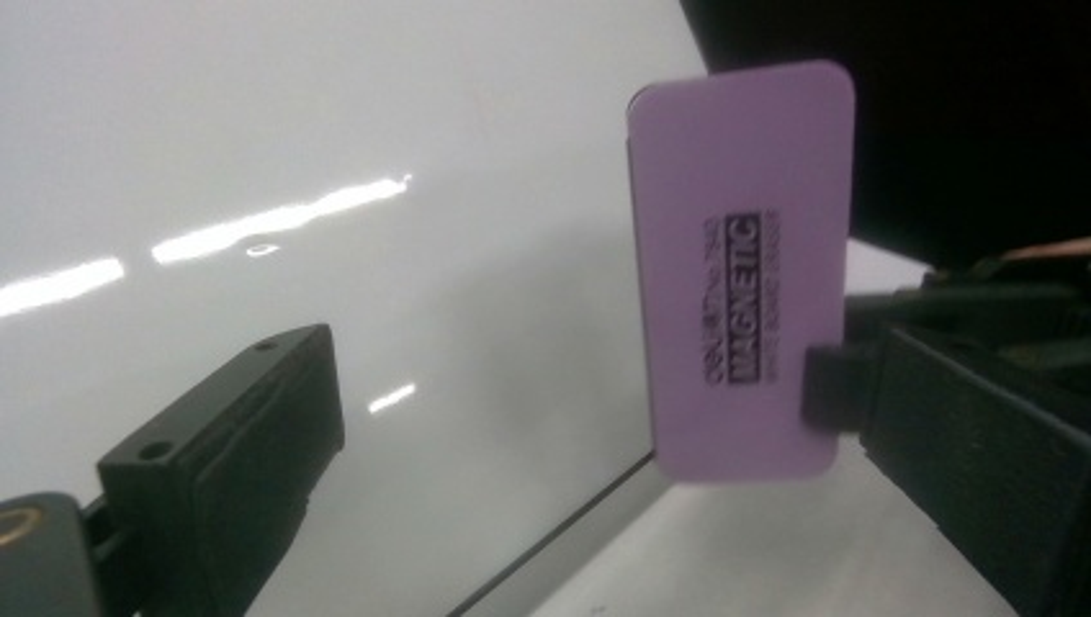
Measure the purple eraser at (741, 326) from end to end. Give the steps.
Physical span ≈ 10.5 cm
Opposite edges: (741, 73), (741, 479)
Apparent span = 479 - 73 = 406 px
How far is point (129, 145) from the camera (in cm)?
14.5
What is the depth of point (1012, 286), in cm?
16.9
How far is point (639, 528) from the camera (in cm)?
23.1
